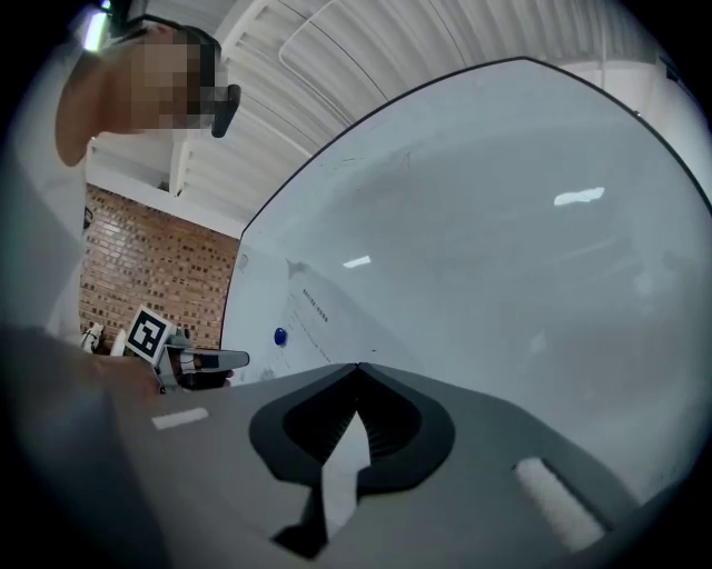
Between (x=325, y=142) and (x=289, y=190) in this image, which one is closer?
(x=289, y=190)

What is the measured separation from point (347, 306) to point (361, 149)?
314 millimetres

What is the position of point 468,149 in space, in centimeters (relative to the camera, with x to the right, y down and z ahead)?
(13.6, -16.3, 15.0)

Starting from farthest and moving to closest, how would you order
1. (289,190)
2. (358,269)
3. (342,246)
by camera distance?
(289,190)
(342,246)
(358,269)

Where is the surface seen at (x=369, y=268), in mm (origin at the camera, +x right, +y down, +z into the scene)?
(14, -16, 192)

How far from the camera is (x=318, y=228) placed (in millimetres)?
286

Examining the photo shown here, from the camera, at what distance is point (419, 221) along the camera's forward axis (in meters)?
0.169

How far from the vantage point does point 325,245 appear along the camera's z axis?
0.258 meters

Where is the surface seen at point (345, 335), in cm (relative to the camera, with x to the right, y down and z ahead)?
(-1.4, 6.0, 18.7)

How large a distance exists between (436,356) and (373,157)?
314 mm

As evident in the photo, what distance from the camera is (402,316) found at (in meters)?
0.154

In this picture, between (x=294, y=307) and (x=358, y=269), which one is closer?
(x=358, y=269)

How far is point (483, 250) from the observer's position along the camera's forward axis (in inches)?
4.86

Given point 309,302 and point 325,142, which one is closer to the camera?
point 309,302

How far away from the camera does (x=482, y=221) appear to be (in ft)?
0.422

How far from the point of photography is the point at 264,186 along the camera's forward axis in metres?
1.498

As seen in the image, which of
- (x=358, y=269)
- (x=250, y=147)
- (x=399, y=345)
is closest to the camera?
(x=399, y=345)

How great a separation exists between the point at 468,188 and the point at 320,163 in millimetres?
388

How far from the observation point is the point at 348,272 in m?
0.211

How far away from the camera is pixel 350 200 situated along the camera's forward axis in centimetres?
25.3

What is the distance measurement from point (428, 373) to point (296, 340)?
0.621 ft

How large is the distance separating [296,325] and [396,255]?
0.594ft

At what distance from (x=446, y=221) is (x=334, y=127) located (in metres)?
1.690
